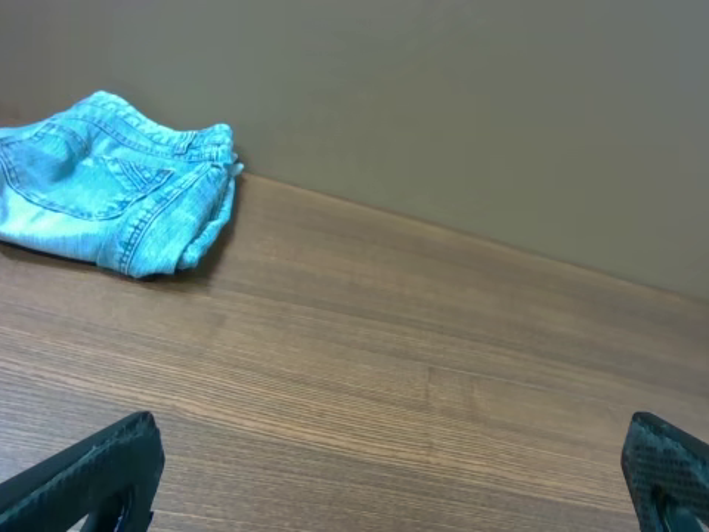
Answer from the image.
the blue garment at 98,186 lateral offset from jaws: left 26 centimetres
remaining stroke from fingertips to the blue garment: 34 centimetres
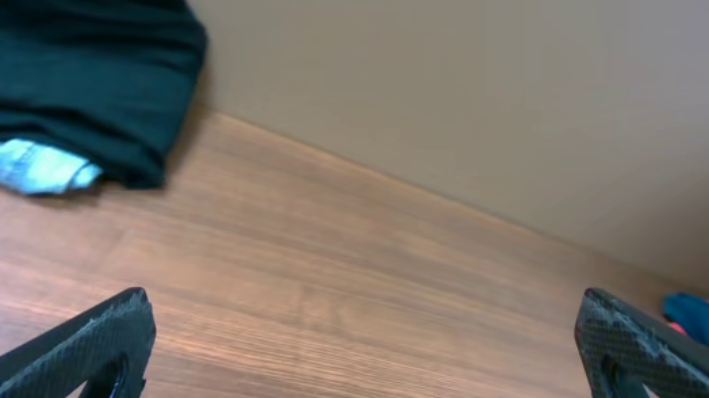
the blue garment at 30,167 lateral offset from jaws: left 27 centimetres
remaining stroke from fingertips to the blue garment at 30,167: 24 centimetres
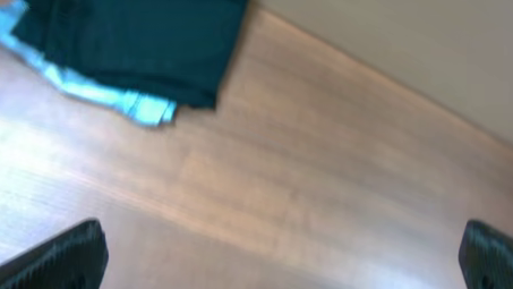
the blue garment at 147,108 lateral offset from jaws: left 18 centimetres
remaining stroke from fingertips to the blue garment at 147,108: 36 centimetres
